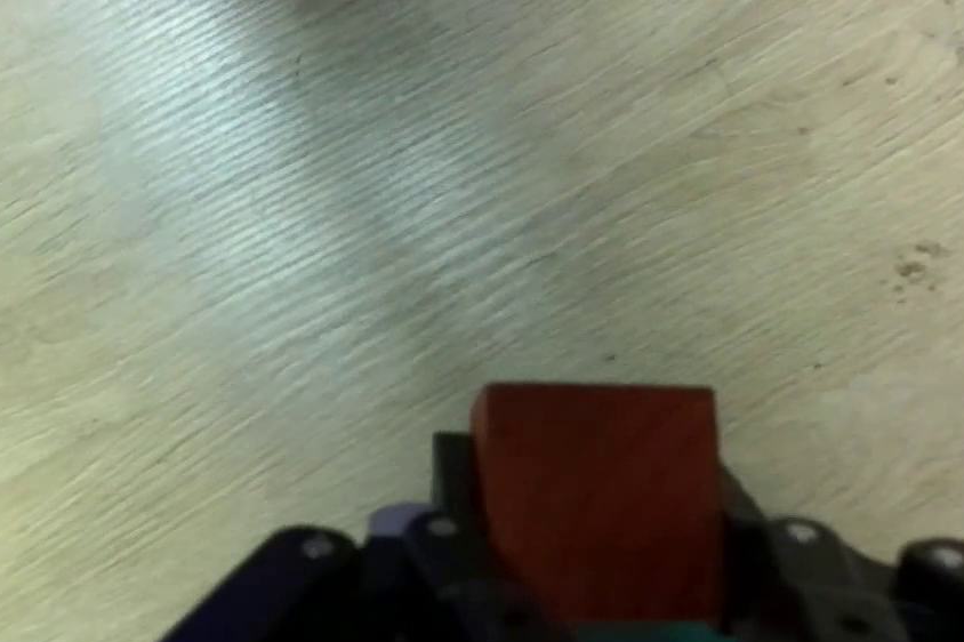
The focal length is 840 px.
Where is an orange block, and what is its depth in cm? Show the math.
Position in the image: (595, 452)
Edge pixels: (481, 503), (721, 503)
Span in the image = 721 - 481 = 240 px
Physical span ≈ 4.0 cm
Distance from the camera = focal length × physical span / span in the image = 840 × 4.0 / 240 = 14.0 cm
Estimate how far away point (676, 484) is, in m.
0.14
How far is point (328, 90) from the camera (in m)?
0.31
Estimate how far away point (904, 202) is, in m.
0.30
